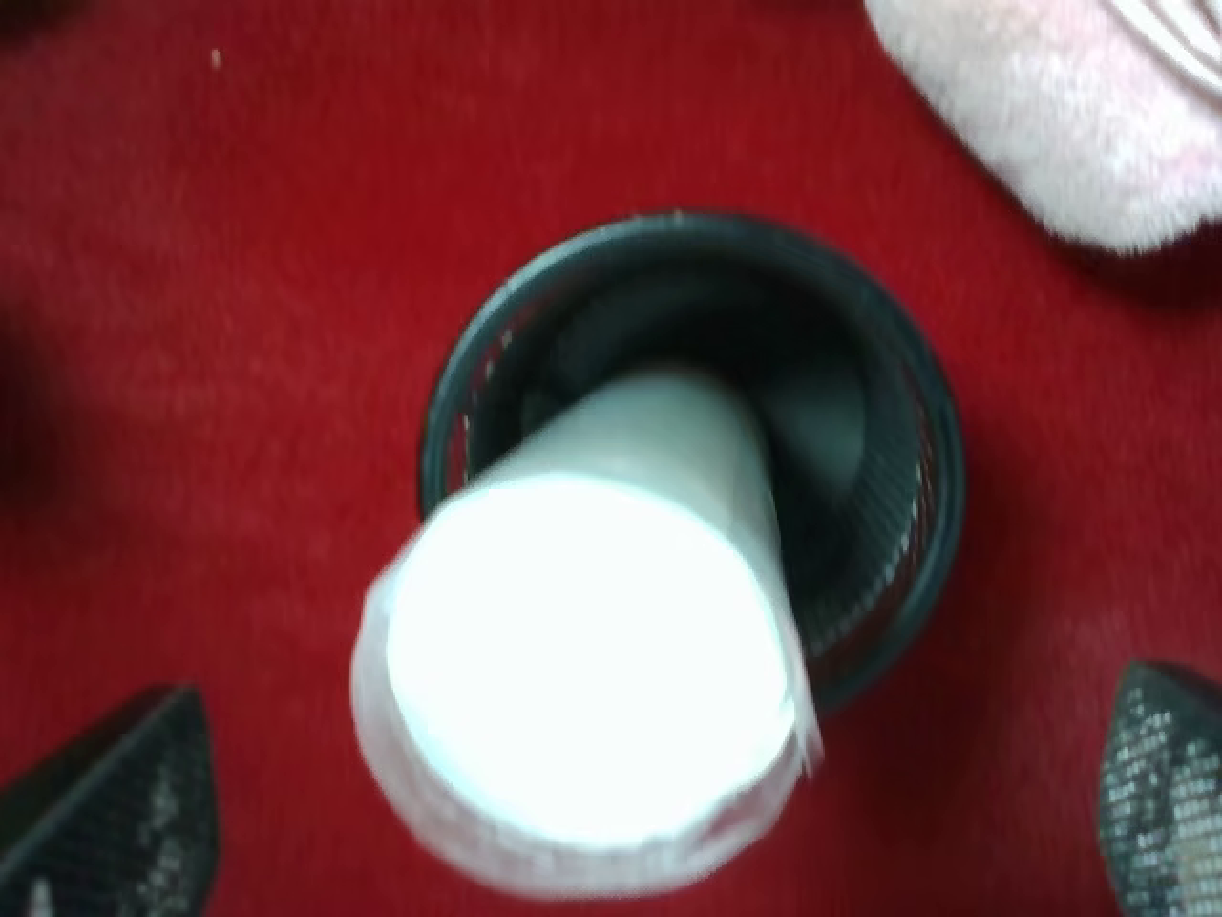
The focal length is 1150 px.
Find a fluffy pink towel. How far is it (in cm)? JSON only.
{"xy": [1089, 100], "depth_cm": 20.7}
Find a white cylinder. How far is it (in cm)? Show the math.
Location: (583, 711)
Edge pixels: (352, 689), (787, 605)
Apparent span = sqrt((787 - 352)^2 + (689 - 605)^2) = 443 px
Actual span: about 5.1 cm
Distance = focal length * actual span / apparent span = 1150 * 5.1 / 443 = 13.2 cm
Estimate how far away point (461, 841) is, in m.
0.133
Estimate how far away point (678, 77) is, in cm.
26.7
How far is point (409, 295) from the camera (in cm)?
28.1
